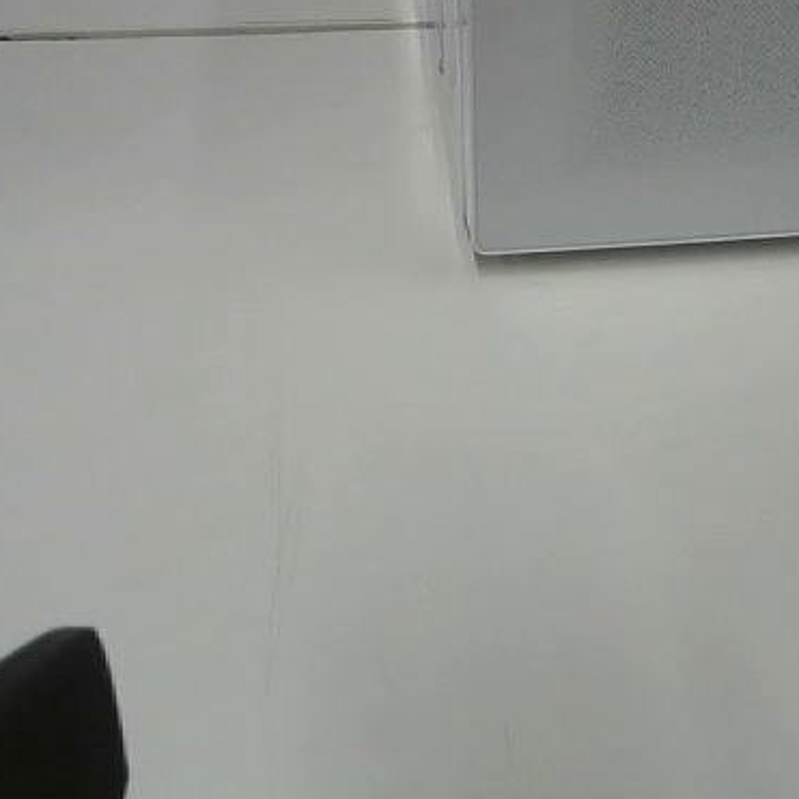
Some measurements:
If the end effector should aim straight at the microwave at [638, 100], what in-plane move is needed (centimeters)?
4.3 cm to the right; 4.0 cm up.
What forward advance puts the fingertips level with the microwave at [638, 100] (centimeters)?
37.5 cm.
